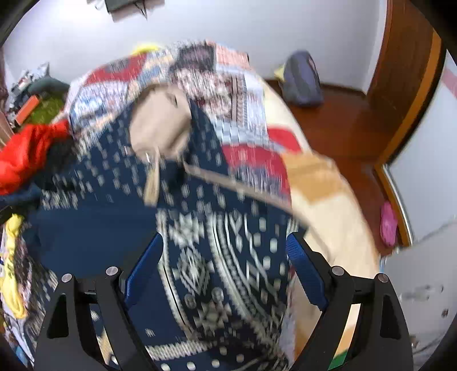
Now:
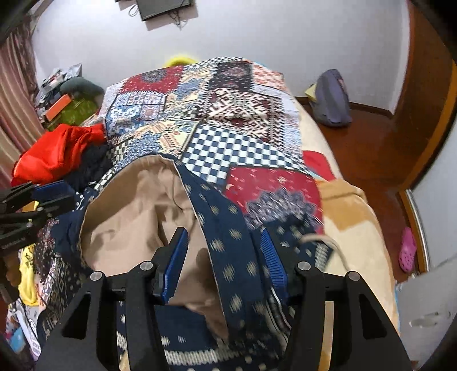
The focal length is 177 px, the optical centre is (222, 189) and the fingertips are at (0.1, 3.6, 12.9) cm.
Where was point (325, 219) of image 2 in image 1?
[292, 193]
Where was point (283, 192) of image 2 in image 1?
[246, 168]
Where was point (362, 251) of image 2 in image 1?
[338, 227]
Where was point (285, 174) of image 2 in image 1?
[248, 150]
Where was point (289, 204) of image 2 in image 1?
[252, 180]
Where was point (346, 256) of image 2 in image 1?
[320, 234]
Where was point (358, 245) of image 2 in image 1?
[333, 221]
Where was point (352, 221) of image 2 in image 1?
[324, 195]
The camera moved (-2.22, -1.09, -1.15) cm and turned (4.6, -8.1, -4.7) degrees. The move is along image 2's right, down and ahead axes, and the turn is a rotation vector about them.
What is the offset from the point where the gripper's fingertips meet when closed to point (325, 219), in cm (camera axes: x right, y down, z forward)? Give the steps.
Same point in image 1: (292, 193)
Lens distortion: too large to triangulate
Depth ≈ 22.8 cm
Right of the camera ≈ 15.2 cm
Down from the camera ≈ 4.4 cm
From the fingertips = (right, down, depth) - fingertips = (15.2, 4.4, 22.8) - (0.1, 3.6, 12.9) = (15.1, 0.8, 9.9) cm
Between the fingers? no
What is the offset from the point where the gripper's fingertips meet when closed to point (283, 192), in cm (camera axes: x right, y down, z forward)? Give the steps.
Same point in image 1: (246, 168)
Lens distortion: too large to triangulate
Depth ≈ 26.9 cm
Right of the camera ≈ 9.6 cm
Down from the camera ≈ 0.4 cm
From the fingertips = (right, down, depth) - fingertips = (9.6, 0.4, 26.9) - (0.1, 3.6, 12.9) = (9.5, -3.2, 14.0) cm
Between the fingers? no
